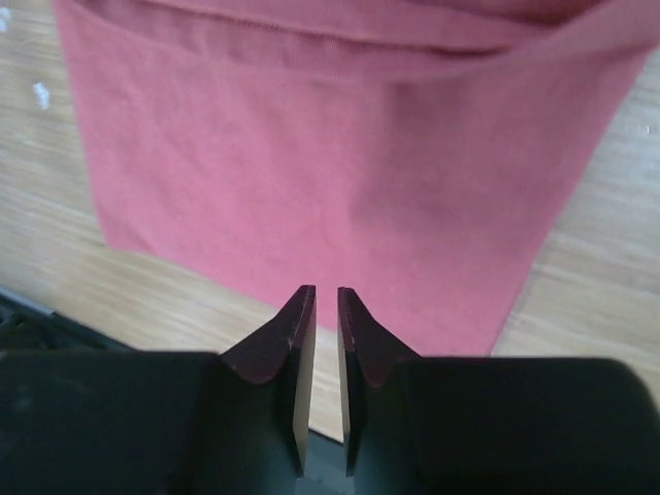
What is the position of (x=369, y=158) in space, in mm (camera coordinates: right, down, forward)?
(17, -39, 176)

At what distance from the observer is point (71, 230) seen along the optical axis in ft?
1.030

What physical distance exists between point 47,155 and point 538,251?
313 millimetres

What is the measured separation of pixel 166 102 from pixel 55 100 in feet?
0.327

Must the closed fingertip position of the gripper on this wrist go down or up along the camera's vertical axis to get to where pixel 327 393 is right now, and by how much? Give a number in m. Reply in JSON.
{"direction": "down", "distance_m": 0.086}

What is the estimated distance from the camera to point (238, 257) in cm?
23.4

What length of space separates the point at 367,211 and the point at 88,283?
27.9cm

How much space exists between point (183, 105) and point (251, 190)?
0.176ft

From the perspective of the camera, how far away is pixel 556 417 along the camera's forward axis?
0.032m

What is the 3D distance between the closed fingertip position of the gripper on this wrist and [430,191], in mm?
67

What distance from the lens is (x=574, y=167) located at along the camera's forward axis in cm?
14.9

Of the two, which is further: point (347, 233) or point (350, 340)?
point (347, 233)

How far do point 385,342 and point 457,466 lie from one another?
62mm

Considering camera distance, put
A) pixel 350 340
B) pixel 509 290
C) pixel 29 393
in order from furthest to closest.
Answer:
pixel 509 290, pixel 350 340, pixel 29 393

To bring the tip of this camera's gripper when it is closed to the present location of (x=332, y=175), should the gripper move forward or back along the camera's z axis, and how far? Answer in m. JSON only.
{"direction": "forward", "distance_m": 0.039}

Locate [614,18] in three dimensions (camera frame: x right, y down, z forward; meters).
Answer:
(0.085, -0.069, 0.120)

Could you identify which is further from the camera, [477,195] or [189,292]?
[189,292]

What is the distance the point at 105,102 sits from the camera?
8.68 inches

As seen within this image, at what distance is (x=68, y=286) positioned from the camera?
36.3 cm

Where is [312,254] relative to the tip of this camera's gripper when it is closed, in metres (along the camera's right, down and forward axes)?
(-0.007, -0.014, 0.062)

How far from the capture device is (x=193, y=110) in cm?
20.1

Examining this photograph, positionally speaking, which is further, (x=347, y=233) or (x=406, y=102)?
(x=347, y=233)

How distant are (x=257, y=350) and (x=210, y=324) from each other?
23.1cm

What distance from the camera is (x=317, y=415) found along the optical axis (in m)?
0.305

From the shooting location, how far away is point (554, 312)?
18.6 cm

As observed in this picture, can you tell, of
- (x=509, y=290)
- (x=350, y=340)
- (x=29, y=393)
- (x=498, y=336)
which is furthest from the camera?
(x=498, y=336)

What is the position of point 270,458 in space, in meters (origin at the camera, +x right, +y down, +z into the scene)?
(-0.010, 0.034, 0.065)
